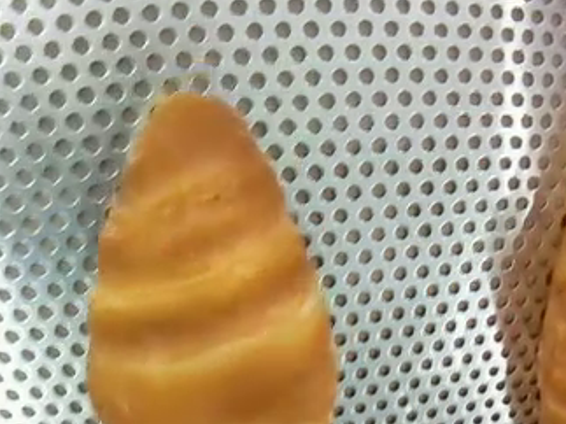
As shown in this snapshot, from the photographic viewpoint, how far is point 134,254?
0.500ft

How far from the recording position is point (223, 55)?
0.176 metres

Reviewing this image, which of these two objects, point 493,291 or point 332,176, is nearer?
point 332,176

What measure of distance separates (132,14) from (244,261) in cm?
7.6

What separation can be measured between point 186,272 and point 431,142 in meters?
0.092

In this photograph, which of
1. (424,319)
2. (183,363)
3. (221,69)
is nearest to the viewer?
(183,363)

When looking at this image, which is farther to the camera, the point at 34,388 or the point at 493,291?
the point at 493,291

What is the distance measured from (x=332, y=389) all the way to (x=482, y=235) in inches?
3.14

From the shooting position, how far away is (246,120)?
0.595ft

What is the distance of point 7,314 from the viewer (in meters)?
0.180

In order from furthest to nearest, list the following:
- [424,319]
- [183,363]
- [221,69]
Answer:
[424,319]
[221,69]
[183,363]

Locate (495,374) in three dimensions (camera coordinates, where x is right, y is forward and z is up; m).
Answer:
(0.081, 0.224, -0.058)

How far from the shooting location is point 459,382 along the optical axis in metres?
0.221

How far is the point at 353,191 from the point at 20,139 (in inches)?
3.97

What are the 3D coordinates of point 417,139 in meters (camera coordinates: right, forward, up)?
(0.042, 0.194, 0.023)

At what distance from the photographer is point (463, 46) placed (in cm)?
18.9

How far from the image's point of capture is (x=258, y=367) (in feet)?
0.493

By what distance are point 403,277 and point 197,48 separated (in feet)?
0.322

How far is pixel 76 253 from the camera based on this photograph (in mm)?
180

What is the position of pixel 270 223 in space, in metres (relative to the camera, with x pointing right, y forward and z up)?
(-0.003, 0.157, -0.003)

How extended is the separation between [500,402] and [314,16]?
156 millimetres

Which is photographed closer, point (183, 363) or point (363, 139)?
point (183, 363)

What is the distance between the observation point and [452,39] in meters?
0.188
